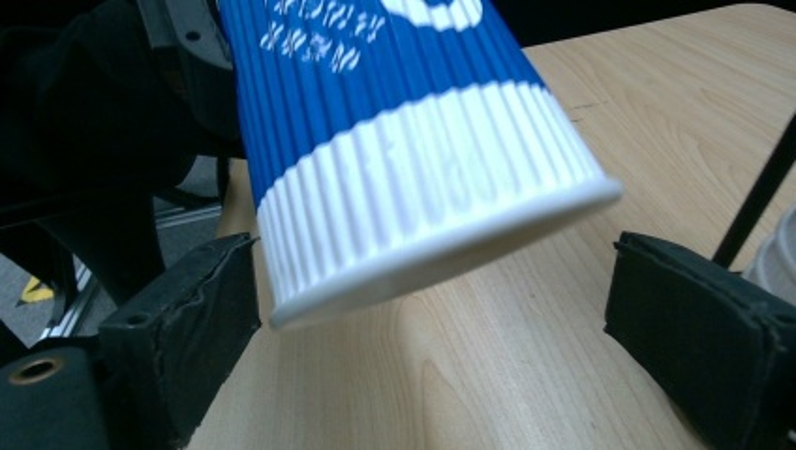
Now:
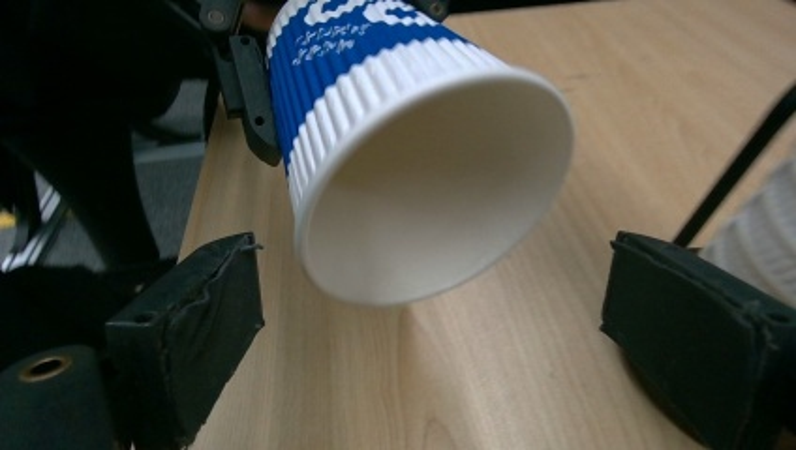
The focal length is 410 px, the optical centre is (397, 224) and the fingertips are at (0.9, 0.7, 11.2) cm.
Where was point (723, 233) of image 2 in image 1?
[764, 254]
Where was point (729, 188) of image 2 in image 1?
[765, 205]
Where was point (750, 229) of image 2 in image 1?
[791, 249]
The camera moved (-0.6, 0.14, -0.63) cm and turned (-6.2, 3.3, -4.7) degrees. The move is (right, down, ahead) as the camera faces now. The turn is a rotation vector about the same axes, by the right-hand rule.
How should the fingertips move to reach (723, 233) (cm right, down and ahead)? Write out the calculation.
Match in image 1: (764, 254)
Lens distortion: small
Without the rotation = (764, 254) rotated by (6.2, -3.3, 4.7) degrees = (720, 237)
Parallax in y = 237 − 233 = 4 px, too small to triangulate
Depth ≈ 15.8 cm
Right of the camera = (x − centre x) × depth ÷ focal length = (723 − 397) × 15.8 ÷ 410 = 12.6 cm
Down from the camera = (y − centre y) × depth ÷ focal length = (233 − 224) × 15.8 ÷ 410 = 0.3 cm
Offset = (right, down, depth) − fingertips = (12.6, 0.3, 15.8) − (0.9, 0.7, 11.2) = (11.7, -0.4, 4.6) cm
Would the fingertips close on that exact spot? no
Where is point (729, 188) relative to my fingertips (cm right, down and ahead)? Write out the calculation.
Match in image 1: (765, 205)
Lens distortion: small
Without the rotation = (765, 205) rotated by (6.2, -3.3, 4.7) degrees = (729, 190)
Parallax in y = 190 − 188 = 2 px, too small to triangulate
Depth ≈ 14.8 cm
Right of the camera = (x − centre x) × depth ÷ focal length = (729 − 397) × 14.8 ÷ 410 = 12.0 cm
Down from the camera = (y − centre y) × depth ÷ focal length = (188 − 224) × 14.8 ÷ 410 = -1.3 cm
Offset = (right, down, depth) − fingertips = (12.0, -1.3, 14.8) − (0.9, 0.7, 11.2) = (11.1, -2.0, 3.6) cm
Would the fingertips close on that exact spot? no
